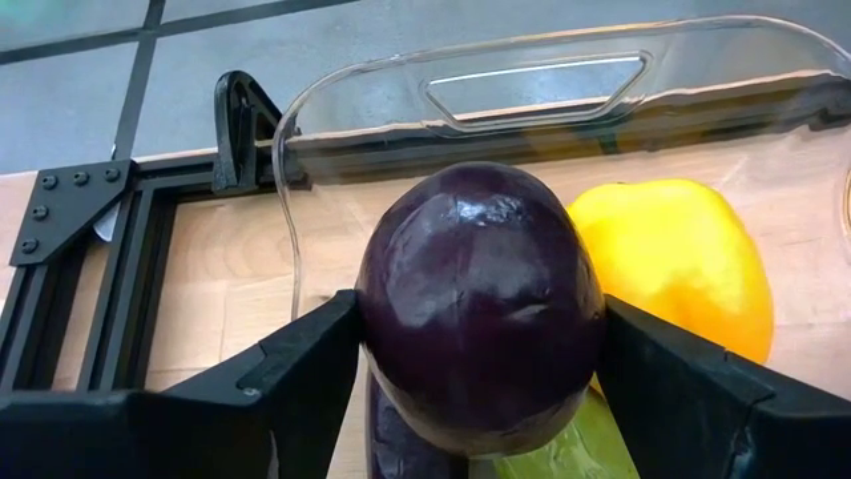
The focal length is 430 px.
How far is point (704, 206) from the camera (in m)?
0.145
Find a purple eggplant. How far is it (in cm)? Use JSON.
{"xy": [480, 297], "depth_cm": 8.6}
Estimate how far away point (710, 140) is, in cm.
23.5
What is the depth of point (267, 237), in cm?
25.2
